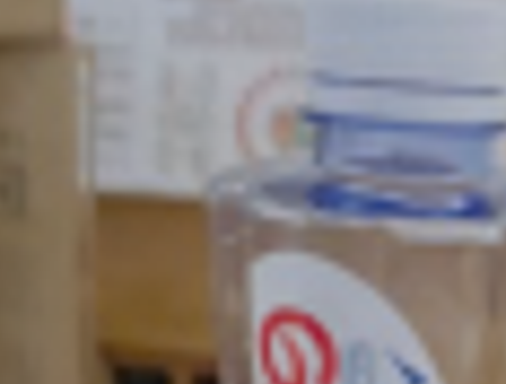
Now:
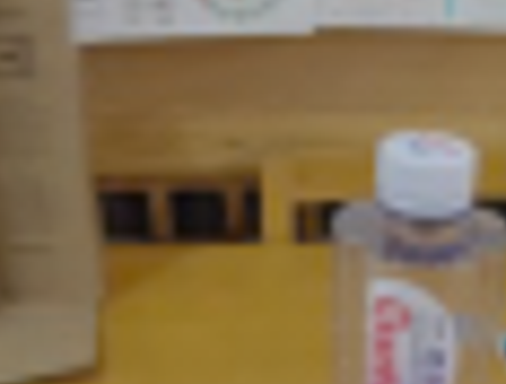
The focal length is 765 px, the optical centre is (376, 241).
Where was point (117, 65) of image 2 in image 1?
[144, 221]
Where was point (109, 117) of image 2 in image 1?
[130, 280]
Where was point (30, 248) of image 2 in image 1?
out of view
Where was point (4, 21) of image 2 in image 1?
out of view
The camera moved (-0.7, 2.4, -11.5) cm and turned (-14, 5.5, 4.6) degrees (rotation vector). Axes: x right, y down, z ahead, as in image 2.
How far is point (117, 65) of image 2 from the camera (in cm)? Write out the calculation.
In image 1: (144, 221)
Lens distortion: too large to triangulate
Depth ≈ 67.5 cm
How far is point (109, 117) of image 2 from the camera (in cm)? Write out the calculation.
In image 1: (130, 280)
Lens distortion: too large to triangulate
Depth ≈ 69.7 cm
